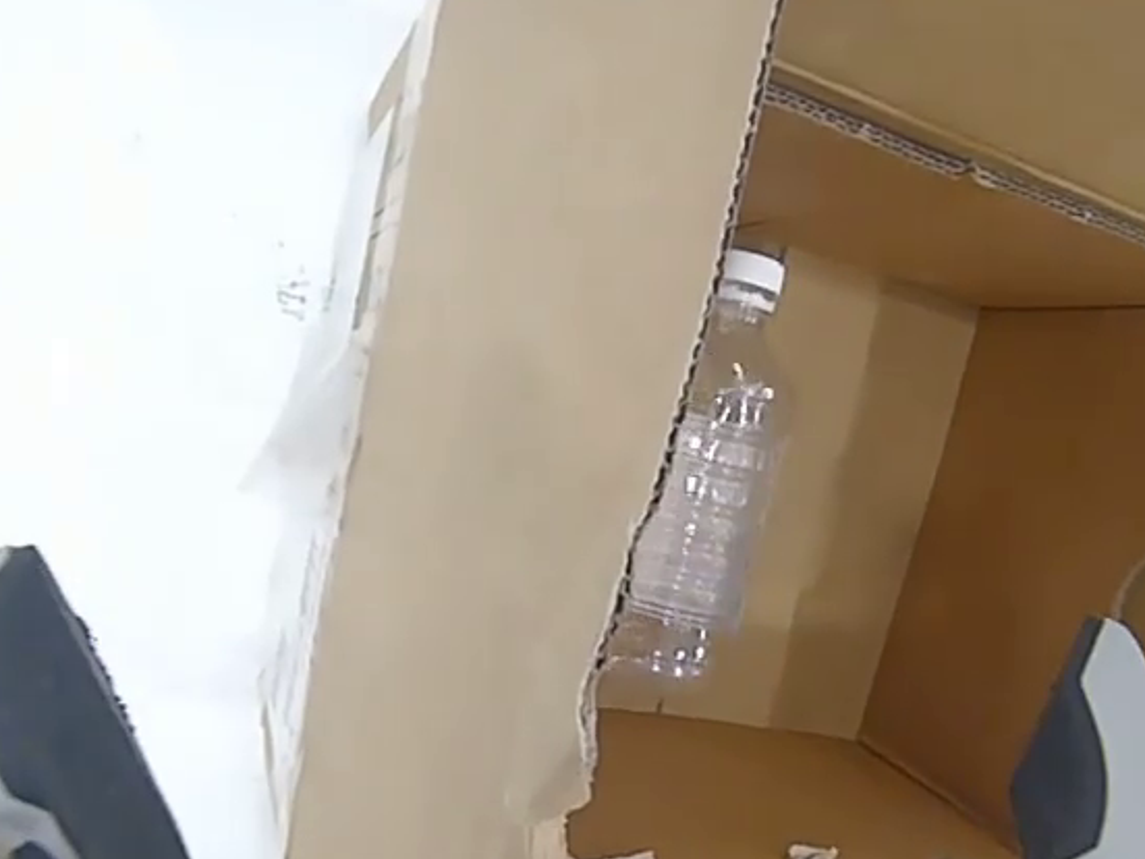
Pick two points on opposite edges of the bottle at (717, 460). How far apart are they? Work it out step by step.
Actual size: about 18.8 cm
Edge pixels: (662, 678), (770, 256)
Size in pixels = sqrt((770 - 662)^2 + (678 - 256)^2) = 436 px
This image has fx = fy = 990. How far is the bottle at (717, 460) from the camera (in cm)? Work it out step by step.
Distance from the camera = focal length * actual size / size in pixels = 990 * 18.8 / 436 = 42.7 cm
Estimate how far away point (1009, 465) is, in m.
0.452
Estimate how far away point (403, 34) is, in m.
0.369
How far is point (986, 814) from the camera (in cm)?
42.4
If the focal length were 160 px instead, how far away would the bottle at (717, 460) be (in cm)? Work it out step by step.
Distance from the camera = focal length * actual size / size in pixels = 160 * 18.8 / 436 = 6.9 cm
